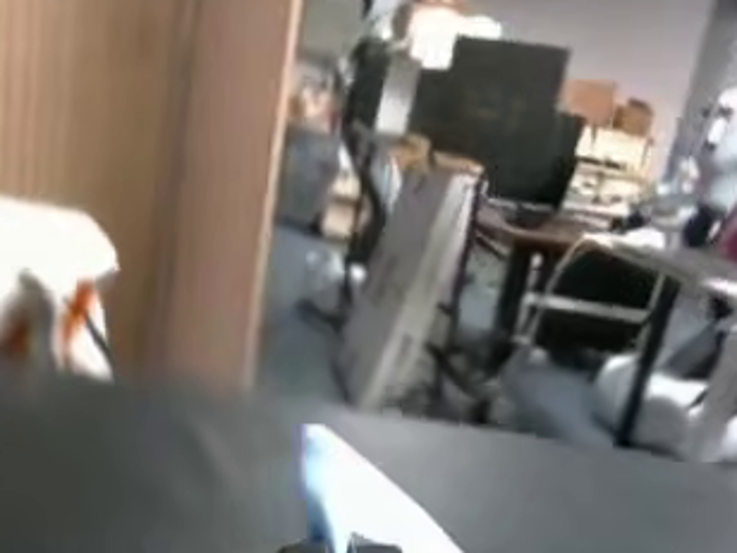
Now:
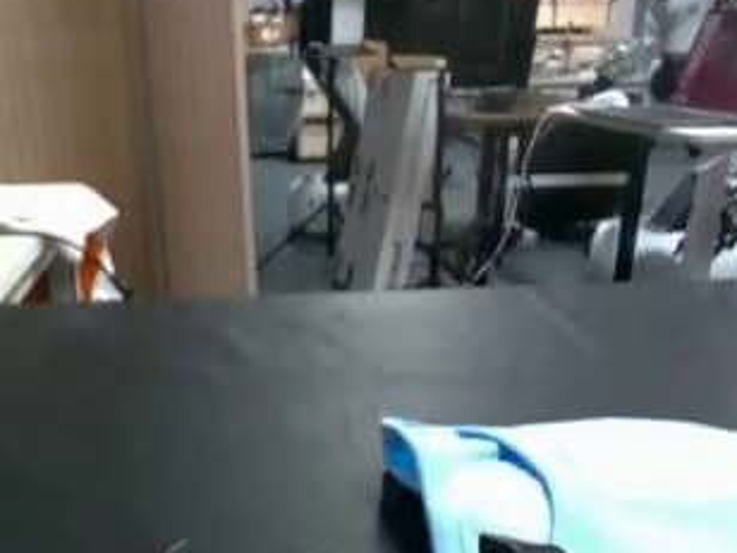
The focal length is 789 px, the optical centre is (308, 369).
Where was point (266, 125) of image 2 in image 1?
[295, 196]
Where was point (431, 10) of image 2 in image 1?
[480, 117]
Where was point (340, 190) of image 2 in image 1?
[357, 274]
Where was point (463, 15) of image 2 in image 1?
[511, 127]
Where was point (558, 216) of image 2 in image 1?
[570, 340]
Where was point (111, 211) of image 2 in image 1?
[111, 254]
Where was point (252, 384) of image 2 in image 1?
[217, 510]
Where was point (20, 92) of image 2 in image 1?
[50, 110]
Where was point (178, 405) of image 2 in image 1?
[116, 524]
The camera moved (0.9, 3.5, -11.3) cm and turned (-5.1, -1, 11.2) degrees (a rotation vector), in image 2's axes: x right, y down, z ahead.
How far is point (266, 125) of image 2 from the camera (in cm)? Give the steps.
Match in image 1: (295, 196)
Lens distortion: small
Without the rotation = (295, 196) rotated by (5.1, 1, -11.2) degrees = (267, 126)
Shift in x = 267 - 266 = 1 px, too small to triangulate
Depth ≈ 561.8 cm
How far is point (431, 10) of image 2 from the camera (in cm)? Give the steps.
Match in image 1: (480, 117)
Lens distortion: small
Without the rotation = (480, 117) rotated by (5.1, 1, -11.2) degrees = (439, 5)
Shift in x = 439 - 431 = 8 px, too small to triangulate
Depth ≈ 218.5 cm
